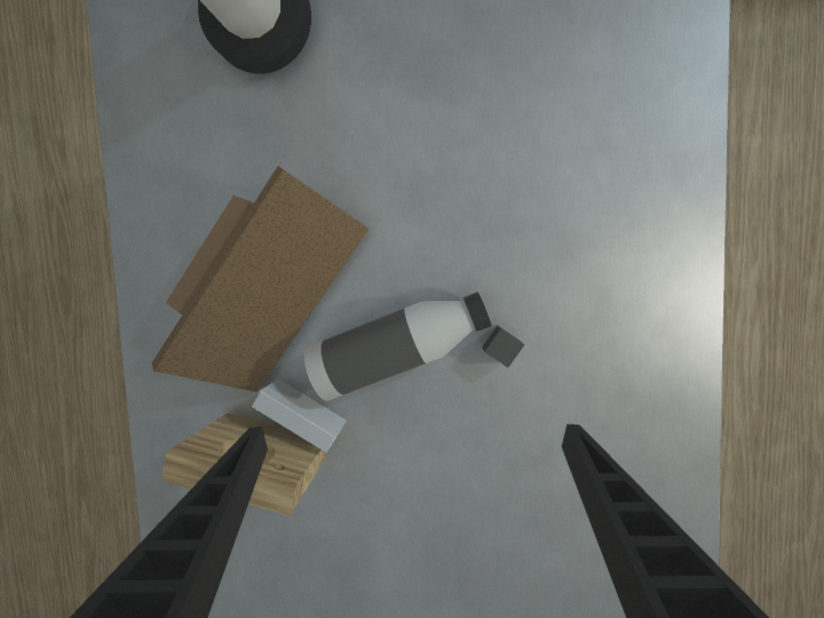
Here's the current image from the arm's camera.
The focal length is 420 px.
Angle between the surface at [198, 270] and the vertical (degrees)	90 deg
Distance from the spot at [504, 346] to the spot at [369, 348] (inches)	4.3 inches
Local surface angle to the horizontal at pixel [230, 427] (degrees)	90 deg
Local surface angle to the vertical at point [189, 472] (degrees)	90 deg
